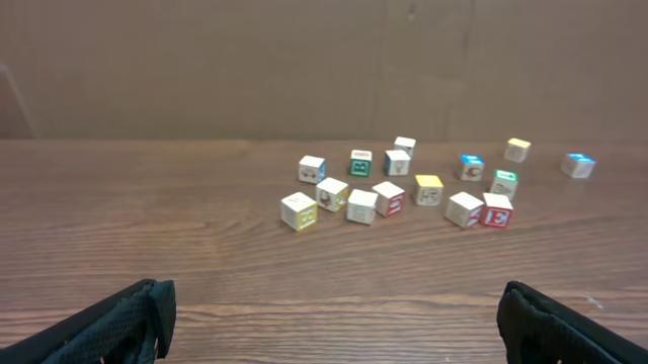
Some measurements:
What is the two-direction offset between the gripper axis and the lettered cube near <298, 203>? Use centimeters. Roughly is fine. 3 cm left and 12 cm down
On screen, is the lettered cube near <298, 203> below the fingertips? no
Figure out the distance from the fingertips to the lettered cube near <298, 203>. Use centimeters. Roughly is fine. 29 cm
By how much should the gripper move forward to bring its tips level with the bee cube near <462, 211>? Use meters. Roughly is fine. 0.27 m
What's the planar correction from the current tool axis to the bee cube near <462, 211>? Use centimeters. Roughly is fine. 17 cm right and 13 cm down
